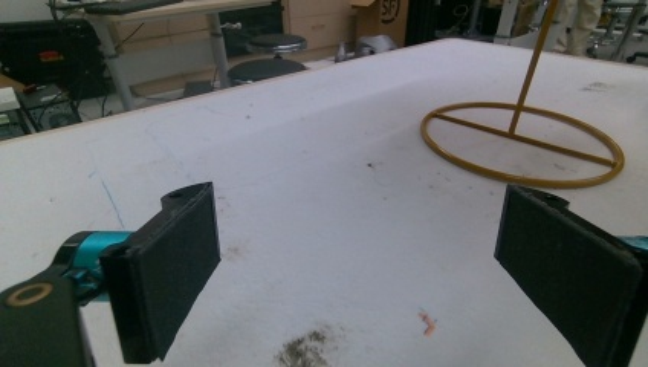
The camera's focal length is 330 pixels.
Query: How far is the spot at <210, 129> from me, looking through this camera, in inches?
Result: roughly 12.6 inches
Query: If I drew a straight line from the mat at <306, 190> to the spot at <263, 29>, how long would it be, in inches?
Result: roughly 108.3 inches
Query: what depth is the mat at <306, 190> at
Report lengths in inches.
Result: roughly 9.1 inches
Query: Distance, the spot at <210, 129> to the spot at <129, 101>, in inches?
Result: roughly 59.9 inches
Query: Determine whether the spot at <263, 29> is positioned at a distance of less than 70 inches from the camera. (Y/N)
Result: N
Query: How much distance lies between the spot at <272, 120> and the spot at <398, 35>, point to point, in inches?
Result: roughly 122.5 inches
